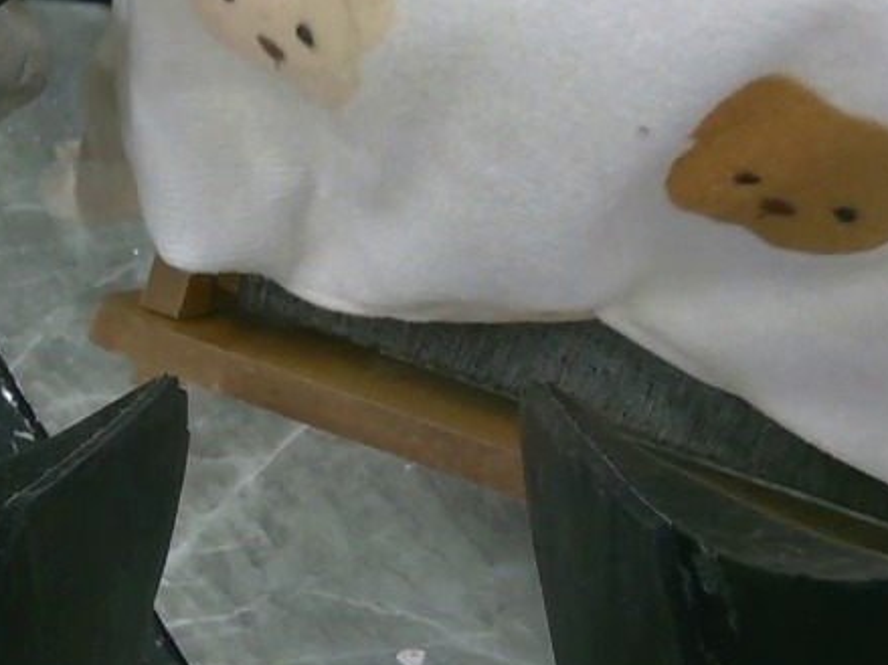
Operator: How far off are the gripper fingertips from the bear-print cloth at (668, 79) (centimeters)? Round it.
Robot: 8 centimeters
